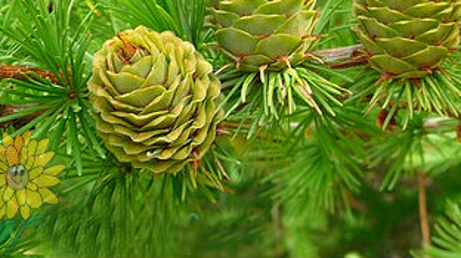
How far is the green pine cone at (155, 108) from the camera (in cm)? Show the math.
Edges: (152, 30), (153, 173)
True size ≈ 2.9 cm
Apparent size = √((153 - 152)² + (173 - 30)²) = 143 px
Focal length ≈ 1810 px
Distance from the camera = focal length · true size / apparent size = 1810 · 2.9 / 143 = 36.7 cm
